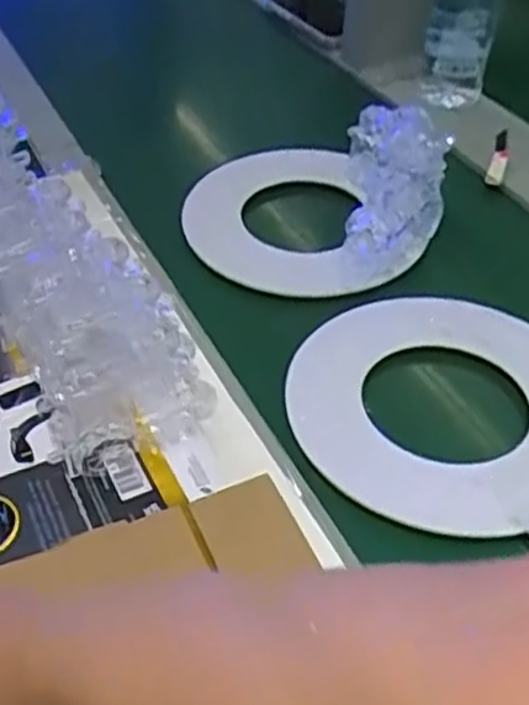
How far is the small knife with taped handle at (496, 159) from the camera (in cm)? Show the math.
Edge pixels: (507, 130), (491, 186)
True size ~ 5.0 cm
Size in the image = sqrt((507 - 491)**2 + (186 - 130)**2) = 58 px
Focal length ~ 830 px
Distance from the camera = focal length * true size / size in the image = 830 * 5.0 / 58 = 71.6 cm
